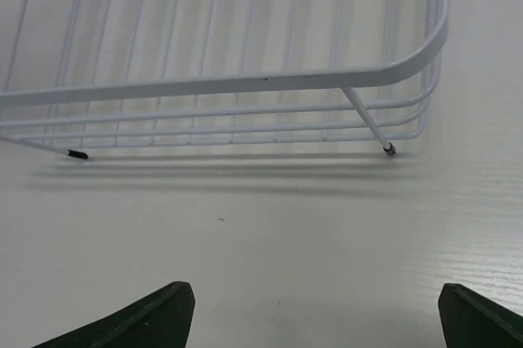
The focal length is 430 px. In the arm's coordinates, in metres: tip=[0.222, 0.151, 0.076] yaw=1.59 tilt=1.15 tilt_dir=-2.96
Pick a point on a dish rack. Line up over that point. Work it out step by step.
Dish rack: at (89, 59)
Going straight down, the gripper lands at: (371, 312)
Gap right in the picture ≈ -0.217 m
Gap up in the picture ≈ 0.206 m
Picture right, in the arm's axes = (cos(yaw), sin(yaw)) = (cos(1.59), sin(1.59)) = (-0.019, 1.000)
Picture up, in the arm's axes = (-sin(yaw), cos(yaw)) = (-1.000, -0.019)
Move = gap right × picture right + gap up × picture up = -0.217 × (-0.019, 1.000) + 0.206 × (-1.000, -0.019) = (-0.202, -0.221) m
New position = tip + move = (0.222, 0.151) + (-0.202, -0.221) = (0.020, -0.070) m
Distance to move = √((-0.202)² + (-0.221)²) = 0.299 m
Lined up to begin with (within 0.02 m)? 0.299 ≥ 0.02, so no
